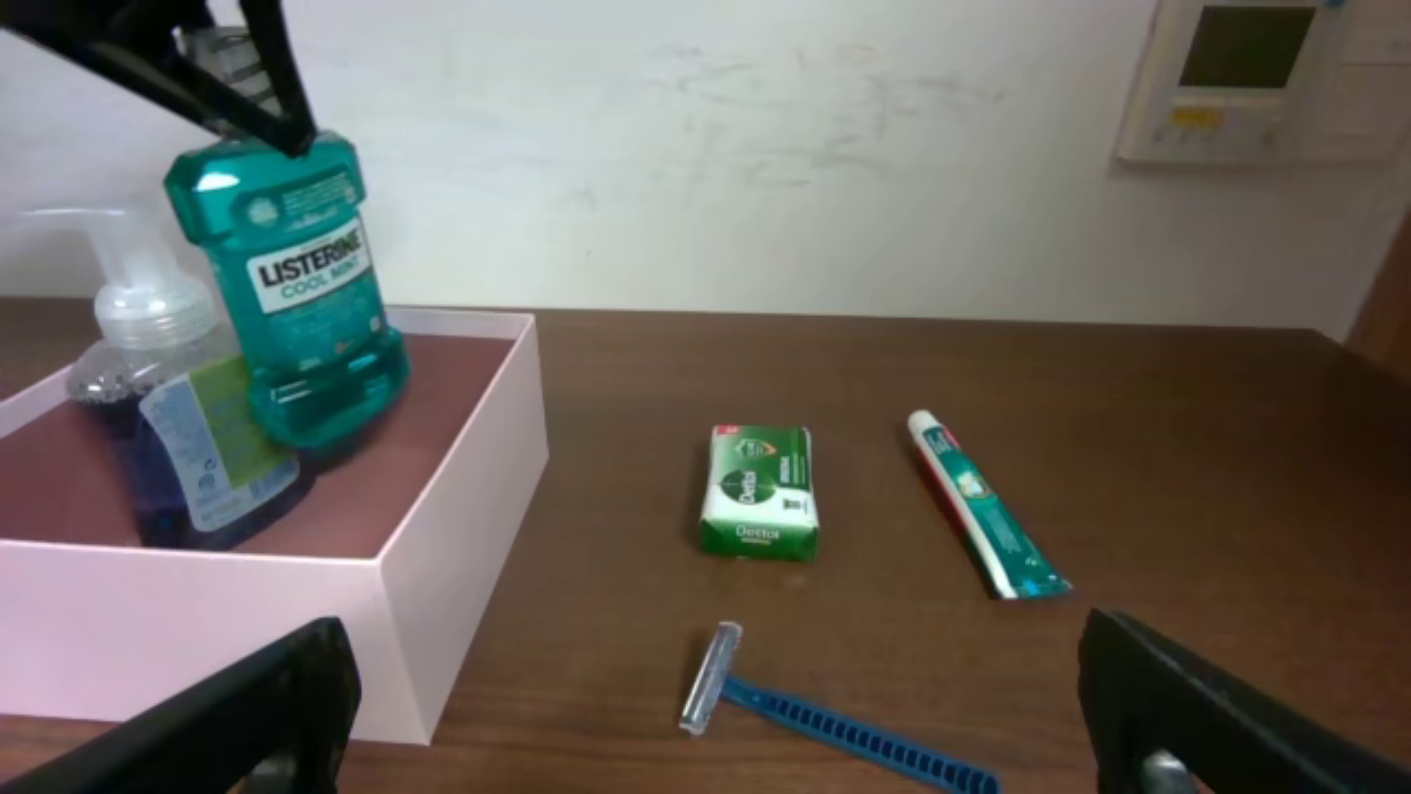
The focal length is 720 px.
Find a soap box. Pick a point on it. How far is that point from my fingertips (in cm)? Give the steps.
Where the fingertips would meet: at (697, 657), depth ~ 9.5 cm
Soap box: at (757, 510), depth ~ 34.6 cm
Forward = object depth - fingertip depth = 34.6 - 9.5 = 25.1 cm
Right of the fingertips ~ 2.8 cm
Down from the fingertips ~ 2.1 cm
Total distance = sqrt(forward**2 + right**2 + down**2) = sqrt(25.1**2 + 2.8**2 + 2.1**2) = 25.3 cm
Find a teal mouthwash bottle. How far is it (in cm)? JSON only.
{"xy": [267, 206], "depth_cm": 27.5}
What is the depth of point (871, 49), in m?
0.522
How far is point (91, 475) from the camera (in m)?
0.332
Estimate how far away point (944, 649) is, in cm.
31.0
